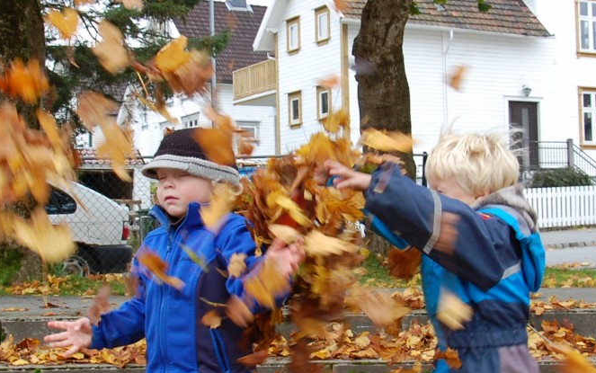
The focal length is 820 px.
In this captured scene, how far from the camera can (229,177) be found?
292 cm

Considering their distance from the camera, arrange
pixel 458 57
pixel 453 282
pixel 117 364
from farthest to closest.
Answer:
pixel 458 57 → pixel 117 364 → pixel 453 282

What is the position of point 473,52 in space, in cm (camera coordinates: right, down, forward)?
(564, -431, 2639)

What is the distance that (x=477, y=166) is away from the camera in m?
2.63

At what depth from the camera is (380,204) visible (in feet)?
7.26

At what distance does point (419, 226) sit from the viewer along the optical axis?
224 cm

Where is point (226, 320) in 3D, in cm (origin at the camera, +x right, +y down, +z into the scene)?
(-24, 45, 274)

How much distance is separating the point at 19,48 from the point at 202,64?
663 centimetres

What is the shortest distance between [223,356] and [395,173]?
0.92m

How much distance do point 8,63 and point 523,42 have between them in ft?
71.1

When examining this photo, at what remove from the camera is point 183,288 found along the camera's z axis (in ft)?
9.09

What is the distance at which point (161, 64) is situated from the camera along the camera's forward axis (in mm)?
2668

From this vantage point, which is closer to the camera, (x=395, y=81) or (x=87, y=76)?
(x=395, y=81)

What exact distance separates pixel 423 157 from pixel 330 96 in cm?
848

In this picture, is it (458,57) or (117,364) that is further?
(458,57)

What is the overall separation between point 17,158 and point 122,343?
2.96 feet

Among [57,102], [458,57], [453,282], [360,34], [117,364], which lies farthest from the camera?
[458,57]

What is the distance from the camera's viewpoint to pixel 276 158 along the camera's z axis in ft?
8.90

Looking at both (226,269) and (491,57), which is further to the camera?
(491,57)

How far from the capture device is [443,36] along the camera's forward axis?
25.9m

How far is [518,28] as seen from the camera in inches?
1043

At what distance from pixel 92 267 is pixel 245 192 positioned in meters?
9.67

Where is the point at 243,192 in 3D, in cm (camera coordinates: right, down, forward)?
(-19, 2, 286)
